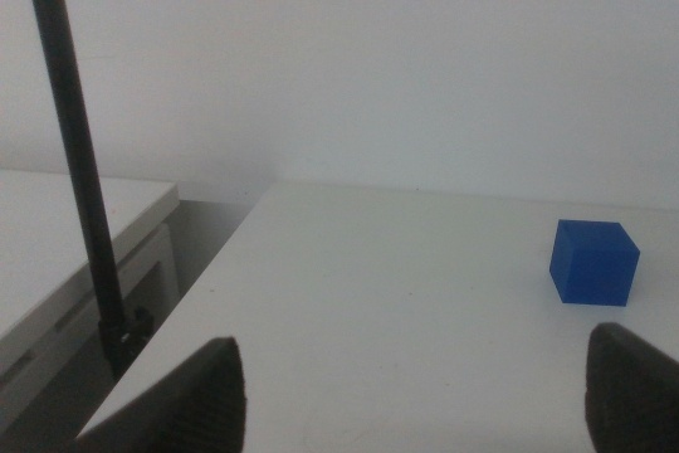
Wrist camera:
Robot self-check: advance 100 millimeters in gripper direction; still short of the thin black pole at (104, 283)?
Yes
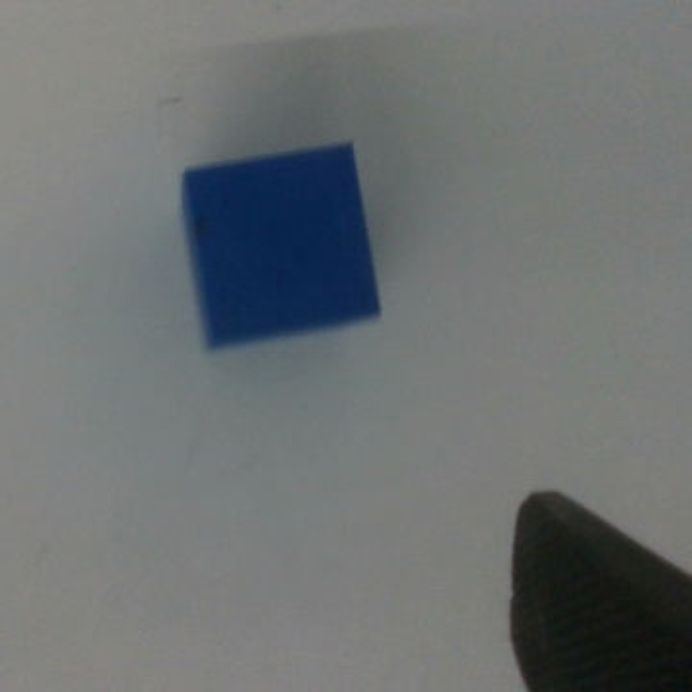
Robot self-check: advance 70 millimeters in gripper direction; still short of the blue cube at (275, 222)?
Yes
